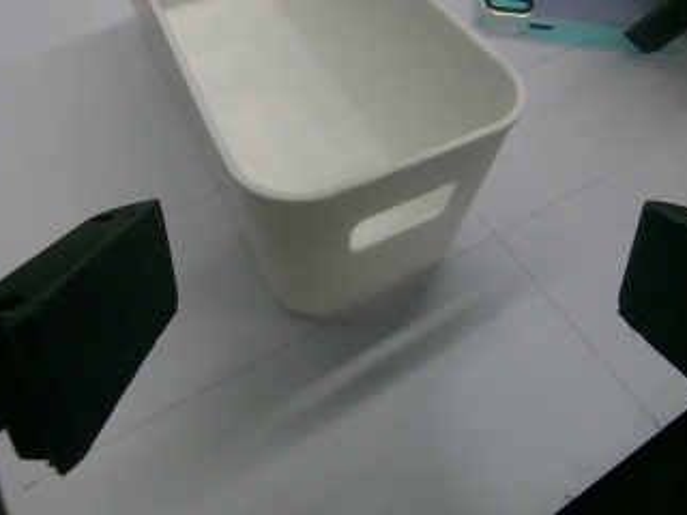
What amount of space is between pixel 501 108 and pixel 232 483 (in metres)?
0.167

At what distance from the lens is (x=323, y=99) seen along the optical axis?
277mm

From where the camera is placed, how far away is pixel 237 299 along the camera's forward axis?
0.213m

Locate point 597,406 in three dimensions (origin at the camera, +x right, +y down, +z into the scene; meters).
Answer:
(0.106, 0.062, 0.187)

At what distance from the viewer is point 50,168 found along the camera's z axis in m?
0.252

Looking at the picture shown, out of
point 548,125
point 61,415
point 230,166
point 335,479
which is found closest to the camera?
point 61,415

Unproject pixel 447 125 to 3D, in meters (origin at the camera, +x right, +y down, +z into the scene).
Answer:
(0.044, -0.056, 0.194)

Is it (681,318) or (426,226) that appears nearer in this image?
(681,318)

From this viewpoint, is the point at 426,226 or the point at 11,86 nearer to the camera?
the point at 426,226

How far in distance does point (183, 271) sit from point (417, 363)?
0.115 metres

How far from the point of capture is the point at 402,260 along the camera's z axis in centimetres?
19.4

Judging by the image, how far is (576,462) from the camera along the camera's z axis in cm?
17.7

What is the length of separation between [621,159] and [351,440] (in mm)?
213

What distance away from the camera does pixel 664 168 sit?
251mm

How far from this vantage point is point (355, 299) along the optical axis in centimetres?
21.2

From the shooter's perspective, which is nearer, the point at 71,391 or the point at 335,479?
the point at 71,391

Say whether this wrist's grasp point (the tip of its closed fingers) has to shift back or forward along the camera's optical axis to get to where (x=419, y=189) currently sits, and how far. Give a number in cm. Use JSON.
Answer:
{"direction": "forward", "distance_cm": 3.9}

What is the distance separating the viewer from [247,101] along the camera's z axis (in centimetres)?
27.6

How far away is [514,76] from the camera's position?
5.92 inches

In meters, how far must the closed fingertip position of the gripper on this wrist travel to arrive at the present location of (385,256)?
0.074

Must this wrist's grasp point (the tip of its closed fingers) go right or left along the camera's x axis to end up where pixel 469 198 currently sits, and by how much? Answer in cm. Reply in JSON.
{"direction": "right", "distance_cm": 3.8}

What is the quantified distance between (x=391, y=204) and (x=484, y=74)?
0.062 meters

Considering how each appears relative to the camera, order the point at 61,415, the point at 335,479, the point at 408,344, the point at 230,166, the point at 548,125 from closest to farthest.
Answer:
the point at 61,415 < the point at 230,166 < the point at 335,479 < the point at 408,344 < the point at 548,125

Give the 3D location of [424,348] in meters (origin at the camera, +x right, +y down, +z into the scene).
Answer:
(0.035, 0.040, 0.201)

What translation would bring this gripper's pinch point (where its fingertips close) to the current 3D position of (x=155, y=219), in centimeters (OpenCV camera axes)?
(-4.5, -0.2, -1.9)

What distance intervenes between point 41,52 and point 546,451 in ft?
1.176
